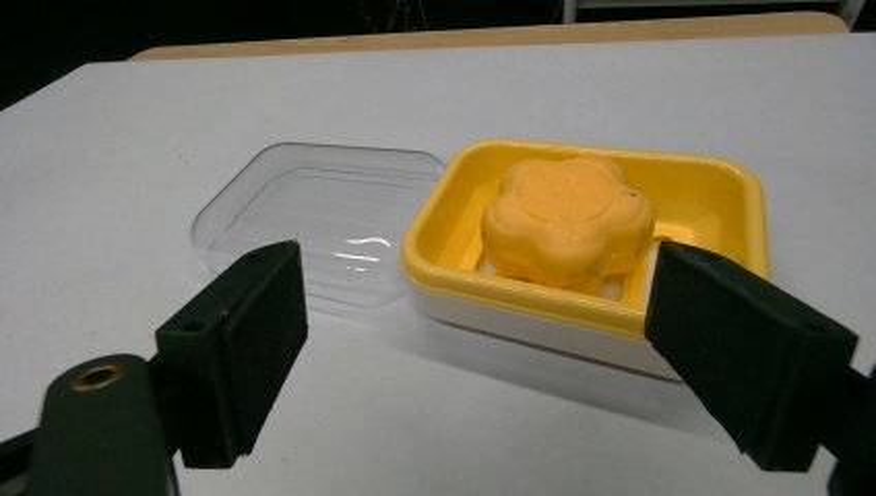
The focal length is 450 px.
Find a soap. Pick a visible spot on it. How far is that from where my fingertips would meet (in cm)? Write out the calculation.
Where the fingertips would meet: pixel (472, 273), depth: about 11.2 cm
Soap: pixel (567, 220), depth: about 16.1 cm
Forward = object depth - fingertip depth = 16.1 - 11.2 = 4.9 cm
Right of the fingertips: about 3.8 cm
Down from the fingertips: about -1.6 cm
Total distance = sqrt(forward^2 + right^2 + down^2) = sqrt(4.9^2 + 3.8^2 + (-1.6)^2) = 6.4 cm
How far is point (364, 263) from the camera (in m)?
0.229
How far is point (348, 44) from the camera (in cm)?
49.5
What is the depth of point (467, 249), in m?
0.210
